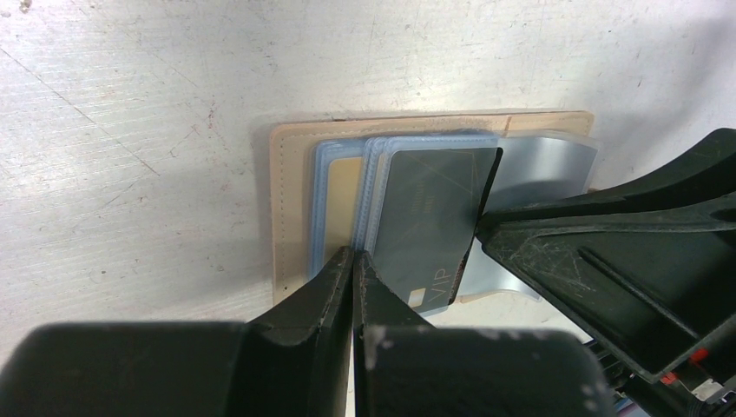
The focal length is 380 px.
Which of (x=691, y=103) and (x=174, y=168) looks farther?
(x=691, y=103)

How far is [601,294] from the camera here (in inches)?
5.74

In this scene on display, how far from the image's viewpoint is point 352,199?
145 millimetres

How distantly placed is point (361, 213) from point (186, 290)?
0.072 metres

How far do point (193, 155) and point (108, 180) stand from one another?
0.025 m

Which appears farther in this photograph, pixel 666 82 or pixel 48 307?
pixel 666 82

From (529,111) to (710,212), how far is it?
3.01 inches

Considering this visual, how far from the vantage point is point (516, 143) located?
0.168 meters

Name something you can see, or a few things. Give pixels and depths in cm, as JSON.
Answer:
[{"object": "card holder", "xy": [290, 208], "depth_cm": 14.1}, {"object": "credit cards", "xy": [547, 161], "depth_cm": 18.2}, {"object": "dark card", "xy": [425, 208], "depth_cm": 15.6}]

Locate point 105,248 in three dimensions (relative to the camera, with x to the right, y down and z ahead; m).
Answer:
(-0.084, 0.012, 0.120)

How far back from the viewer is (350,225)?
15.0cm

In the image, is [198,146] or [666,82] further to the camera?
[666,82]

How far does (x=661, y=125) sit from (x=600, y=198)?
10.1cm

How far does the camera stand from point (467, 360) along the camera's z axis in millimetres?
31

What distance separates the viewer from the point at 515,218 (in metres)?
0.164

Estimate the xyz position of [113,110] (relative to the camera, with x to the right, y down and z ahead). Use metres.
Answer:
(-0.071, -0.029, 0.104)

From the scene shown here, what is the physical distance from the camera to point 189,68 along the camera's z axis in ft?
0.350

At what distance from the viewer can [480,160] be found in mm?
157
